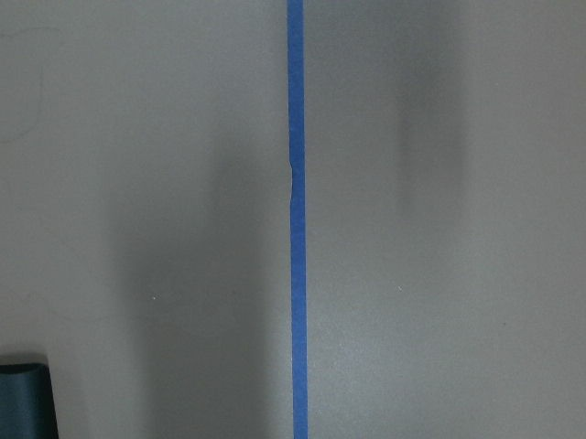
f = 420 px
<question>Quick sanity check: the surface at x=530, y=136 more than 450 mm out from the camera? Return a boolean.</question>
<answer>false</answer>
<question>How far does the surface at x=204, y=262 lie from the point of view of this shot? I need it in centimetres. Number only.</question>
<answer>29</answer>
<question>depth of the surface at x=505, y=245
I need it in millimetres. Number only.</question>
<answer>272</answer>
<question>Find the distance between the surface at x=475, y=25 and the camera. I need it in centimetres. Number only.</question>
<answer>26</answer>
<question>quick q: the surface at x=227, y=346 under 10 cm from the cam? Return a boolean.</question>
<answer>false</answer>
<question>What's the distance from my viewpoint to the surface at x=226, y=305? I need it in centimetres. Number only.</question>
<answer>29</answer>
